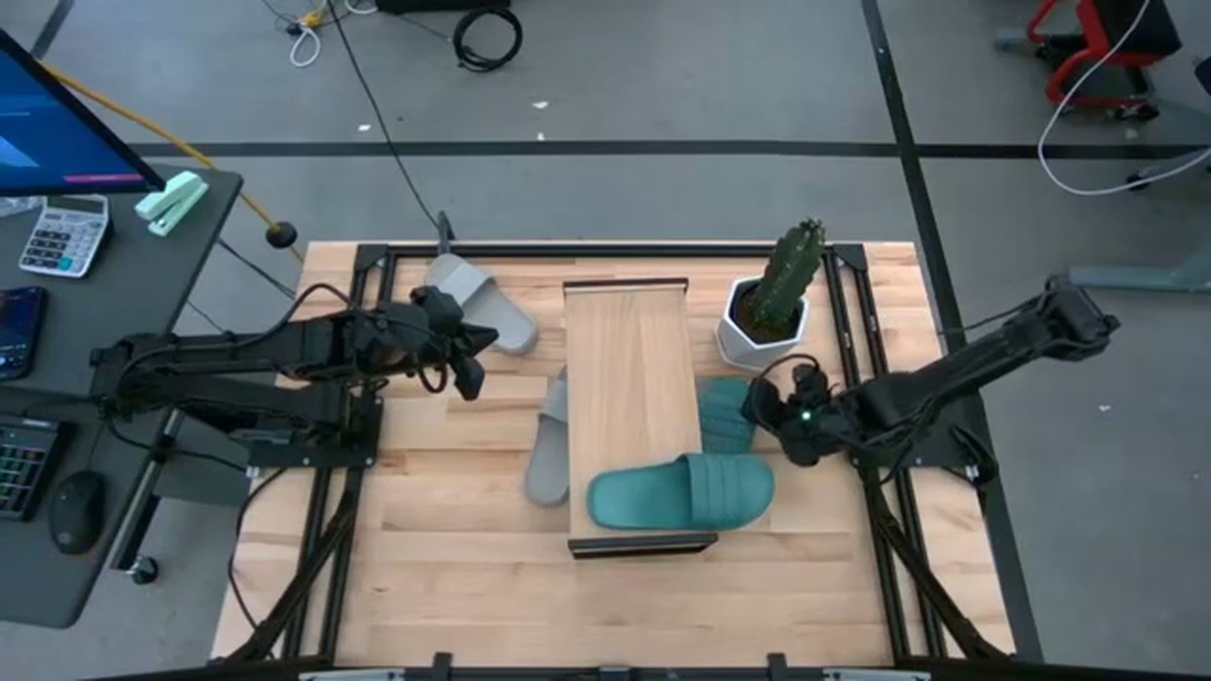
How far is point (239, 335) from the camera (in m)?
0.719
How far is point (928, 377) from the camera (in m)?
0.759
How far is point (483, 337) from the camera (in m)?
0.868
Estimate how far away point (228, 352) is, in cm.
70.8
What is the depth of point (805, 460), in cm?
78.0
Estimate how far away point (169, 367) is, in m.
0.697
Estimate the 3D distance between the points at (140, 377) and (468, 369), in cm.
37.3
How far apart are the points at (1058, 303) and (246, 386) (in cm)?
107.5
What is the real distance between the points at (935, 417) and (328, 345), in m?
0.850
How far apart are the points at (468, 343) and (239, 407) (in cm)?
32.8
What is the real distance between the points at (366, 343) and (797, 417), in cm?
59.7
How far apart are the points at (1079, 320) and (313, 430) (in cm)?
104.4
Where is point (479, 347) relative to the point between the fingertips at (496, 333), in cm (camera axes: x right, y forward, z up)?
-1.9, -3.0, -1.9
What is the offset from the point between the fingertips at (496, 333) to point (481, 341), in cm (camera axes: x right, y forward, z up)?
-1.5, -3.9, -1.1
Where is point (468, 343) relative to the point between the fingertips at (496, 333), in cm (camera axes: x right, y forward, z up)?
-2.6, -7.1, -1.4
